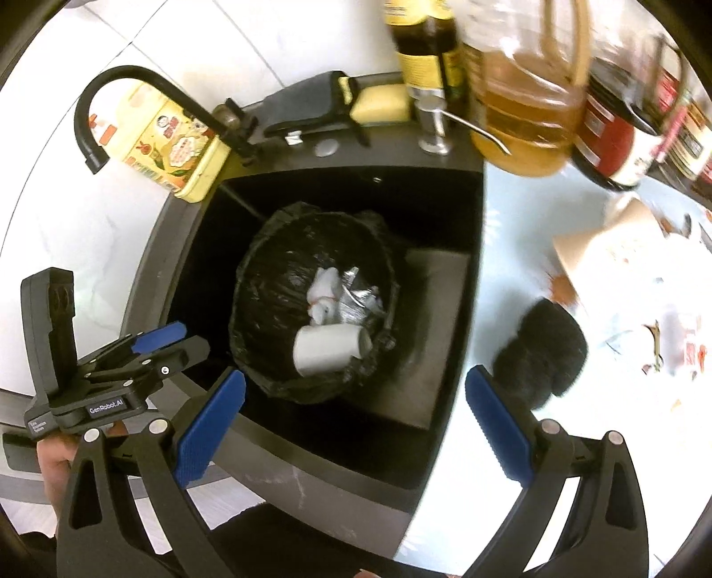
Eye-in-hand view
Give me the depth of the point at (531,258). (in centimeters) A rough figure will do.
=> Depth: 19 cm.
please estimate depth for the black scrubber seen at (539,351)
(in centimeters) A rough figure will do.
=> 14 cm from the camera.
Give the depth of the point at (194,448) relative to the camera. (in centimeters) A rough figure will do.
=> About 6 cm.
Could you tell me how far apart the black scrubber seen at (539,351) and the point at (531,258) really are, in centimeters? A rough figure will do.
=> About 9 cm.
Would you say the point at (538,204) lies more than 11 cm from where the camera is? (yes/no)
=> Yes.
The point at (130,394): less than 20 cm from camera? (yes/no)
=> Yes.
